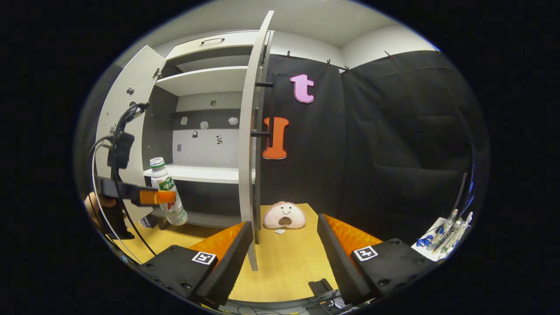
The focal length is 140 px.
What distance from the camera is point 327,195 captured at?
1062 millimetres

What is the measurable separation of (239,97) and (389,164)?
108.4cm

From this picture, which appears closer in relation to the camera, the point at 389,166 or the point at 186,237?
the point at 186,237

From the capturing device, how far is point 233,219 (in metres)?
0.519

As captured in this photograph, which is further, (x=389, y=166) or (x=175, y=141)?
(x=389, y=166)

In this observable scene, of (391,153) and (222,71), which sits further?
(391,153)

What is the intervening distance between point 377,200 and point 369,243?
1013mm

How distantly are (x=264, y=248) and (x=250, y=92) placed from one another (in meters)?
0.621

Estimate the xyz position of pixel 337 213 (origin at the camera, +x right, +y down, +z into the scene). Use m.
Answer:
(0.495, 0.534, 1.101)

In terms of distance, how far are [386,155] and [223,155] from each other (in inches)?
41.97

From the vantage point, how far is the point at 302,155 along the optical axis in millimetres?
983

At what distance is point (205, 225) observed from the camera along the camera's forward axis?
1.444ft

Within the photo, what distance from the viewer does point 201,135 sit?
27.10 inches

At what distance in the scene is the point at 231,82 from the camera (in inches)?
21.69

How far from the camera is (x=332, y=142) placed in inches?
40.21

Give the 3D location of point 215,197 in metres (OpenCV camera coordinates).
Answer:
(-0.383, 0.236, 0.720)

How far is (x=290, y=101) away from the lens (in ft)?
3.037

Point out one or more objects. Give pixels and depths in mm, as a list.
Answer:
- plush toy [284,216]: 649 mm
